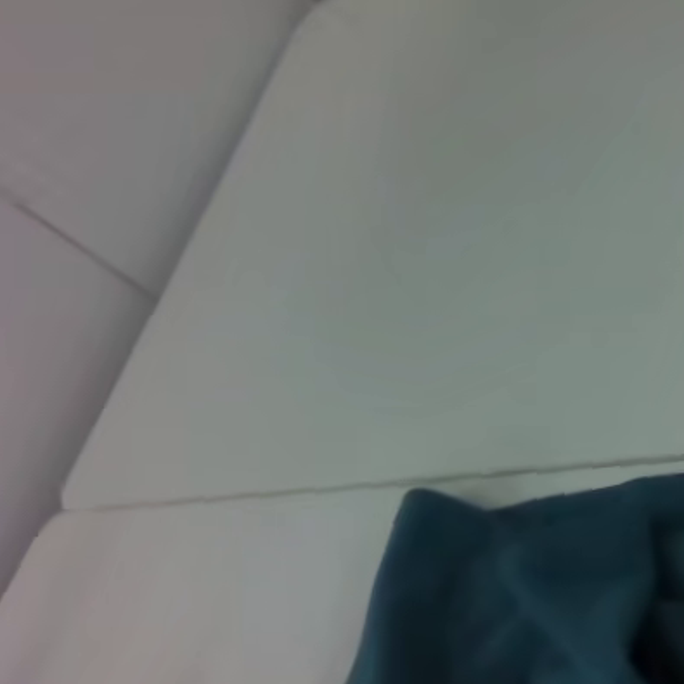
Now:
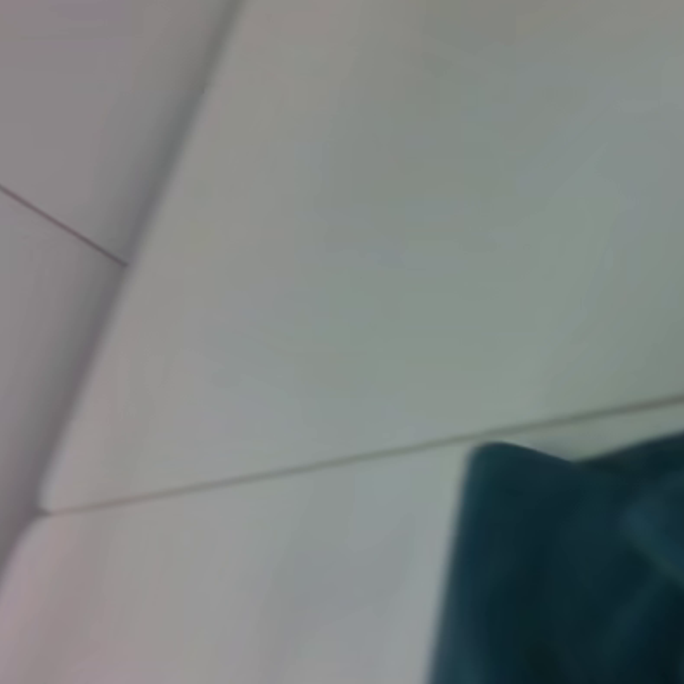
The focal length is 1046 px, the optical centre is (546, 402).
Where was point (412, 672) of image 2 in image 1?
[343, 669]
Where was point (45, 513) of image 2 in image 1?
[64, 509]
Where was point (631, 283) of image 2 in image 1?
[552, 366]
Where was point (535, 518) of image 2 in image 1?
[444, 553]
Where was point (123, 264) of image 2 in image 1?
[153, 297]
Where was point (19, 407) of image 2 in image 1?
[50, 416]
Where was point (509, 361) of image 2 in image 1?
[452, 420]
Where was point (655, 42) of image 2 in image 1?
[602, 165]
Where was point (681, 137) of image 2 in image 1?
[608, 250]
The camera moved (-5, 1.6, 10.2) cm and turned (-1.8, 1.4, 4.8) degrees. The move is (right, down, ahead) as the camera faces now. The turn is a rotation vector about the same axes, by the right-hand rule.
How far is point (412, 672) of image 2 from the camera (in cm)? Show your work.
Same point in image 1: (343, 669)
Lens distortion: small
Without the rotation = (343, 669) rotated by (1.8, -1.4, -4.8) degrees = (340, 652)
Shift in x = 340 − 412 = -72 px
Pixels from centre = 340 − 546 = -206 px
Depth = (focal length × move right − pixels from centre × move ahead) / shift = (1046 × (-5) − (-206) × 10.2) / (-72) = (-5230 − (-2101.2)) / (-72) = -3128.8 / (-72) = 43.5 cm
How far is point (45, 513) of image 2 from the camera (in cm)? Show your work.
Same point in image 1: (64, 509)
Lens distortion: too large to triangulate
Estimated depth ≈ 73.2 cm
